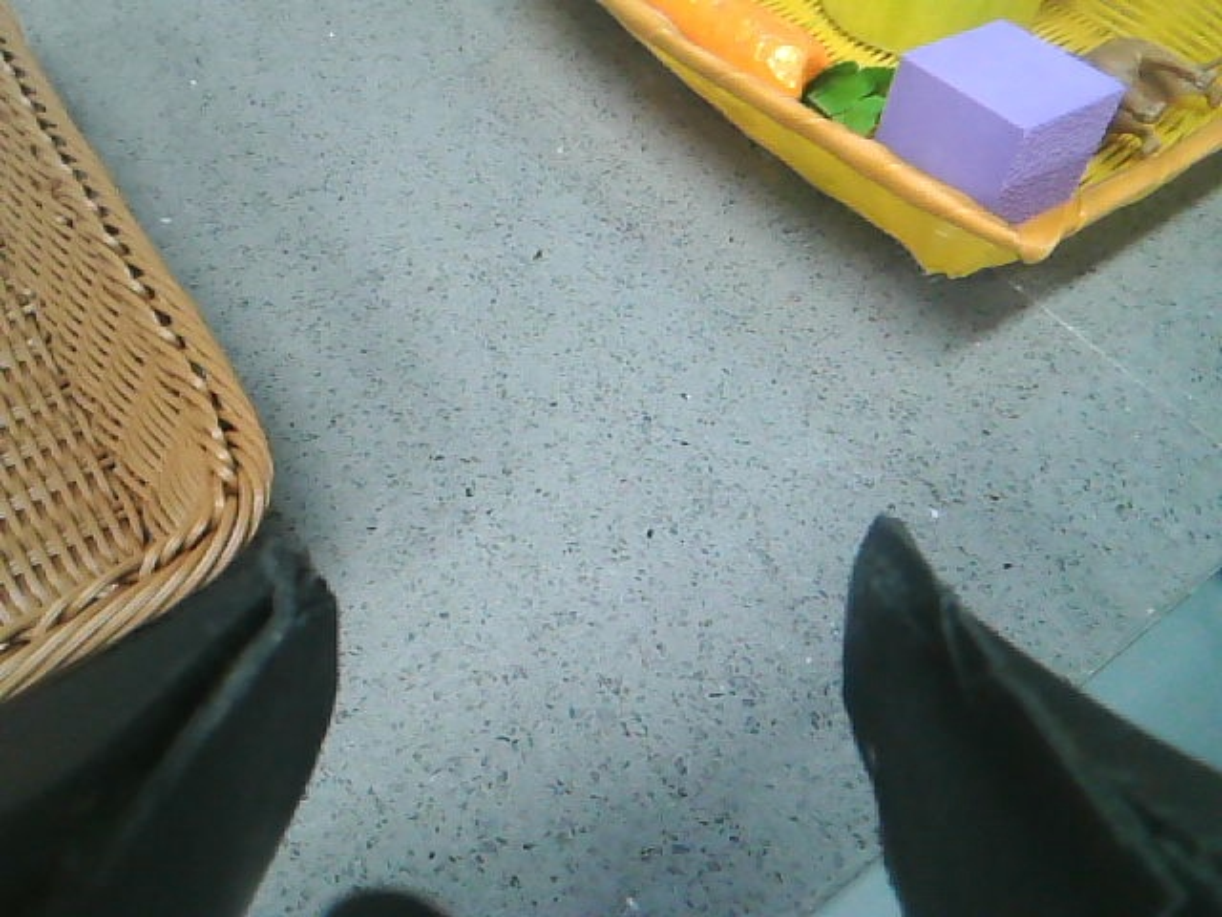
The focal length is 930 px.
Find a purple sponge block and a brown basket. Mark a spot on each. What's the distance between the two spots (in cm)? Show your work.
Purple sponge block: at (995, 109), depth: about 32.6 cm
Brown basket: at (134, 447), depth: about 28.6 cm
Gap across the image: about 30.1 cm
Depth gap = 32.6 - 28.6 = 4.0 cm
Distance = sqrt(gap across the image^2 + depth gap^2) = sqrt(30.1^2 + 4.0^2) = 30.4 cm
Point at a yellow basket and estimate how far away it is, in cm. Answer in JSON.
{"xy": [957, 239], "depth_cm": 32.8}
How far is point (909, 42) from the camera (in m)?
0.46
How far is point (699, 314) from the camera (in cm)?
36.4
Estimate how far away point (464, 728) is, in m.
0.26
